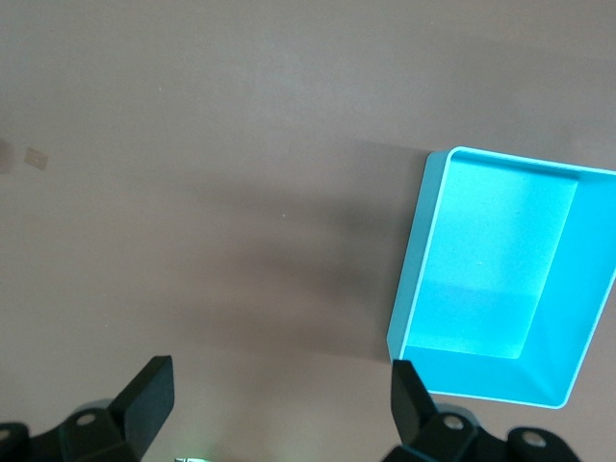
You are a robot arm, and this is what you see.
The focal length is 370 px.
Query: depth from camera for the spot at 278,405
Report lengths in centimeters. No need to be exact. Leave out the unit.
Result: 62
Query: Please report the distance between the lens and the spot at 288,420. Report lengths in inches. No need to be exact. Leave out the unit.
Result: 25
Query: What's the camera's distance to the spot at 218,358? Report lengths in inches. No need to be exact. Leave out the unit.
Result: 23
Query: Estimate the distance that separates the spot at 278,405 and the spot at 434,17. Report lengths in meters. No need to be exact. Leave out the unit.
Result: 0.62
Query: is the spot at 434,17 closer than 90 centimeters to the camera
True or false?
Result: true
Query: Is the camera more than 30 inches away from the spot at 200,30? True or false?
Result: false
